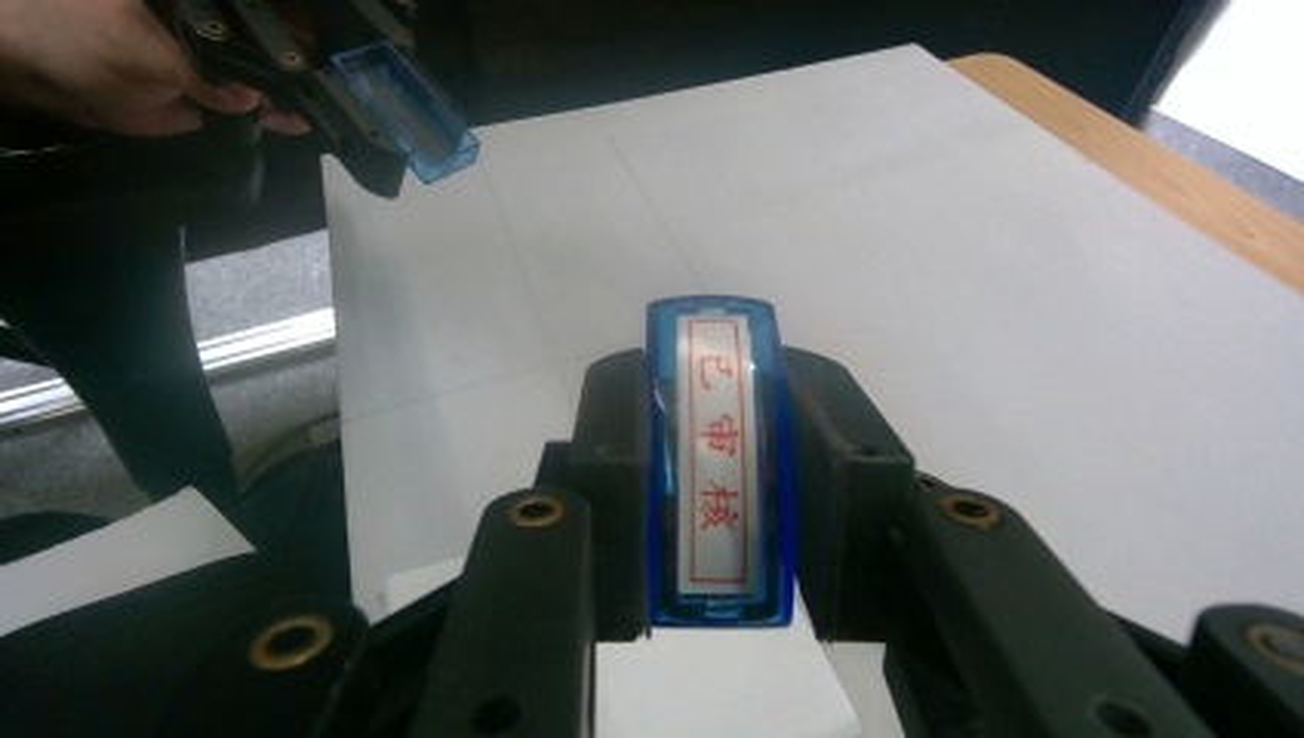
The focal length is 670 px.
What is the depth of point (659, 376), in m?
0.096
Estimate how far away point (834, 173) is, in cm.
45.1
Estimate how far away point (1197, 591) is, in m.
0.256
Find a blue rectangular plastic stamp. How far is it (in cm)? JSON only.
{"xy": [721, 413], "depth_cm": 9.3}
